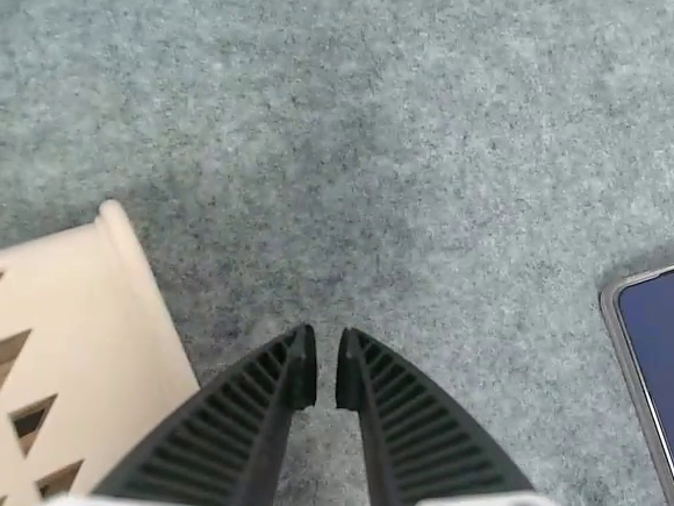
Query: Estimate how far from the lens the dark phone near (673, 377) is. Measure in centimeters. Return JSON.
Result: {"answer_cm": 24.5}
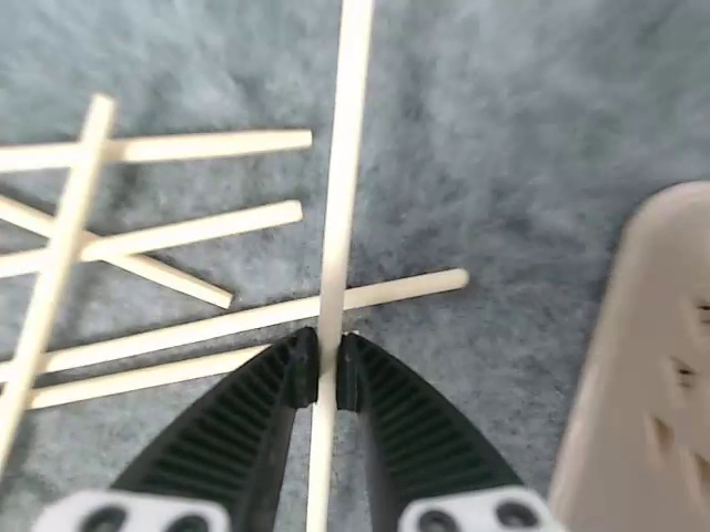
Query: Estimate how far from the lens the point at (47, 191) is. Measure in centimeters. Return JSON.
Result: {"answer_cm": 14.1}
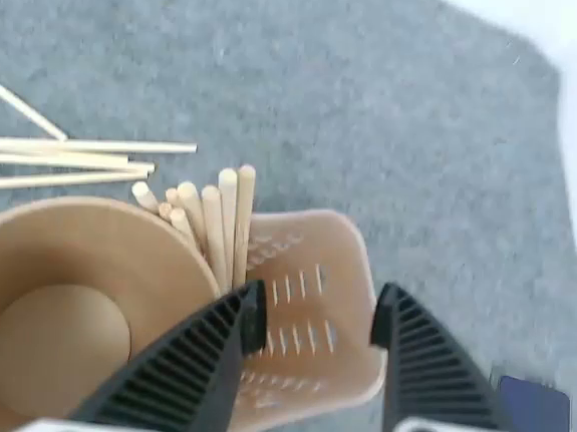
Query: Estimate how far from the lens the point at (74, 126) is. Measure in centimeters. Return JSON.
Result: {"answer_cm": 31.0}
